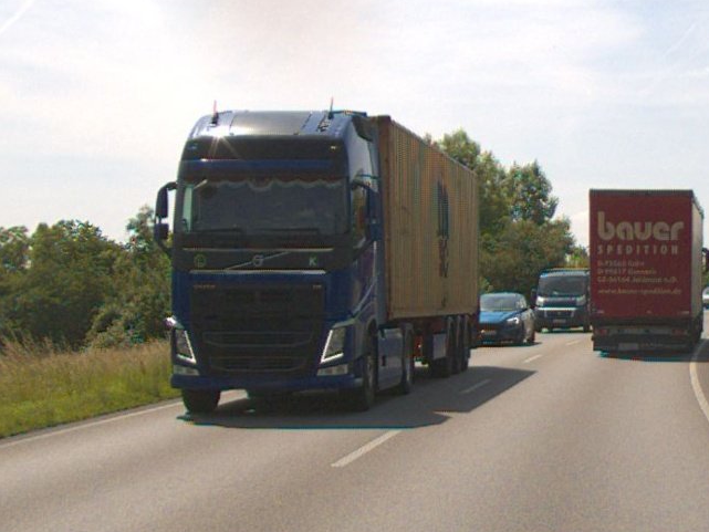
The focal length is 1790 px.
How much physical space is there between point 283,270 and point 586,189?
19844mm

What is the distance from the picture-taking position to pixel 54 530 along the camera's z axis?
12155mm

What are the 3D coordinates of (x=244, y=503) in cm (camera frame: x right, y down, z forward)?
(-79, 167, 1334)

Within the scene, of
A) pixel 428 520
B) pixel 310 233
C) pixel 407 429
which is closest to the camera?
pixel 428 520

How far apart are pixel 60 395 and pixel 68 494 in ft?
38.4

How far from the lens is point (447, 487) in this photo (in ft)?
47.3

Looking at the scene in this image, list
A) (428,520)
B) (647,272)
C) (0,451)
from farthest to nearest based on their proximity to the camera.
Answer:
(647,272) → (0,451) → (428,520)

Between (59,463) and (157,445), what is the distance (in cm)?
203

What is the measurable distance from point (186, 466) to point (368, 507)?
3921 mm

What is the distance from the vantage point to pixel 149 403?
26.5 m

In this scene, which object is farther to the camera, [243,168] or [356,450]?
[243,168]

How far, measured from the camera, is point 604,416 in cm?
2269

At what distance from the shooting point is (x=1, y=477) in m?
16.1

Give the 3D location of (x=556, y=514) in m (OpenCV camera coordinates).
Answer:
(1.41, 1.66, 12.47)

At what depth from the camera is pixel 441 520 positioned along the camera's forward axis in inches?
481

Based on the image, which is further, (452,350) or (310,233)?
(452,350)

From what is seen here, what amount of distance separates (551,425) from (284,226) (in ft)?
16.5

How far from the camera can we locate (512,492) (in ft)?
45.6

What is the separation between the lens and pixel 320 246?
24052 mm

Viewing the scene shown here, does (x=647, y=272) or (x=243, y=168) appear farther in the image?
(x=647, y=272)

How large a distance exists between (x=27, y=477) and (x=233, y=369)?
8569 mm

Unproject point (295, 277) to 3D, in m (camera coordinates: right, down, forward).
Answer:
(-0.76, 0.14, 24.05)

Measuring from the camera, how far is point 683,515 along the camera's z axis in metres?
12.2
